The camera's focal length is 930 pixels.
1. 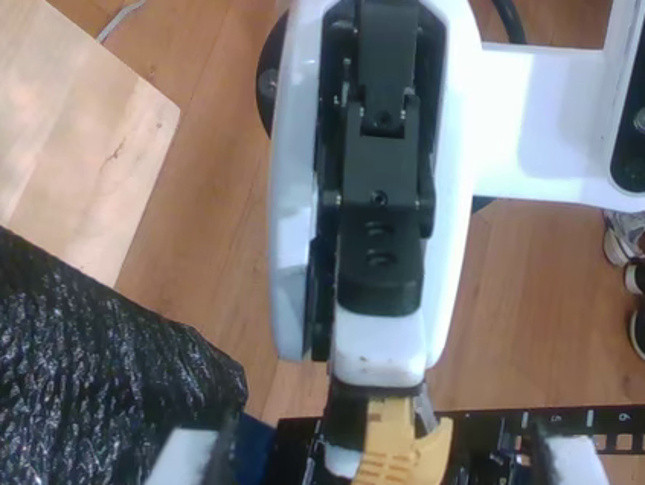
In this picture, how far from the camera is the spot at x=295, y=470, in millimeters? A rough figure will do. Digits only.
681
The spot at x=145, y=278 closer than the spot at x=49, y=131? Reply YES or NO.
NO
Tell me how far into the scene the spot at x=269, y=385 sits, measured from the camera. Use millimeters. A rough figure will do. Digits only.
1830
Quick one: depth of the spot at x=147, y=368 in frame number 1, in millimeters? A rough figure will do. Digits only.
571
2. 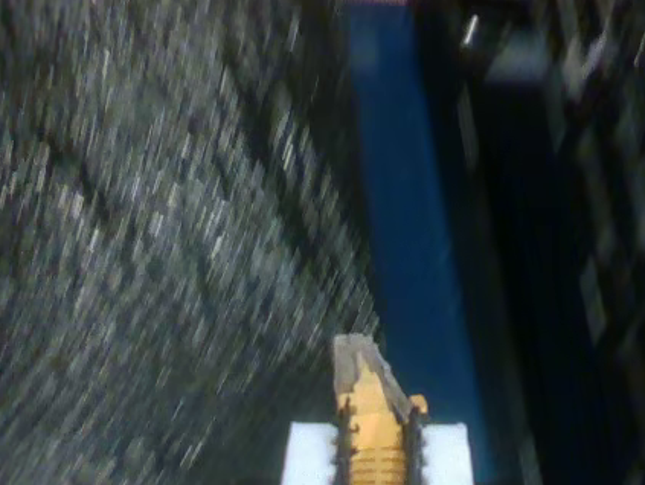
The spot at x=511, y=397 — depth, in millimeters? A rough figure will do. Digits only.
560
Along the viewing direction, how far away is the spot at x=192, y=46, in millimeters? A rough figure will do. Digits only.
500
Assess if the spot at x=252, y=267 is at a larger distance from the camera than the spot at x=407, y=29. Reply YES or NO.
NO
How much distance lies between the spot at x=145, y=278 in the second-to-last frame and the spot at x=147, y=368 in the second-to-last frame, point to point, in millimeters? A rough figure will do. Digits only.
1102
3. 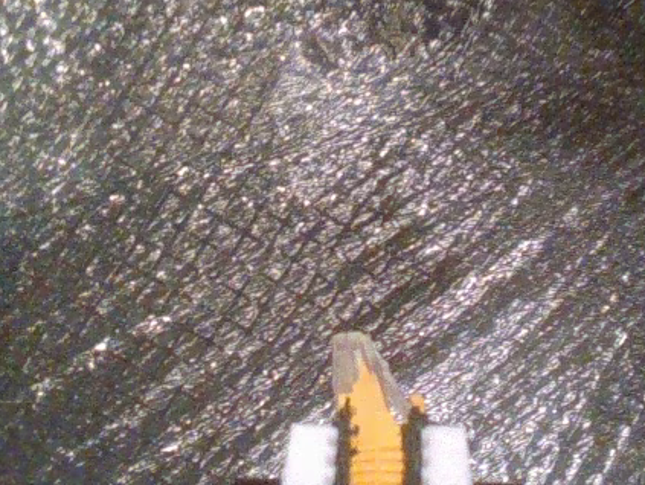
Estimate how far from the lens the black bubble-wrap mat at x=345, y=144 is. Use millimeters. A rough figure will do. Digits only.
293
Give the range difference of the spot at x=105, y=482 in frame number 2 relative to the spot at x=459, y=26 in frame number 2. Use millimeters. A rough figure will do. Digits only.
-130
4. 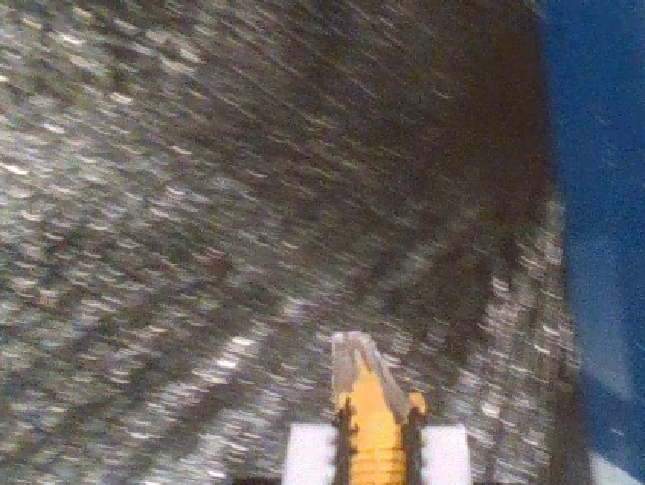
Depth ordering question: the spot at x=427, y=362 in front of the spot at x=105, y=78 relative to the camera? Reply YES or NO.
NO
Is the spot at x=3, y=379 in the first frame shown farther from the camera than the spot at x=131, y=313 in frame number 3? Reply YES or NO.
YES
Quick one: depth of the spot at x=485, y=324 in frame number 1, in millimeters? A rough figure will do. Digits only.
2425
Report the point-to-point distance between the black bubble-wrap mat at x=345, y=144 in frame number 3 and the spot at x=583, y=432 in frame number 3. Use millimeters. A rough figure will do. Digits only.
123
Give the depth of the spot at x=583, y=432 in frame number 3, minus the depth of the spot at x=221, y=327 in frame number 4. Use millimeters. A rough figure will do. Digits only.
48
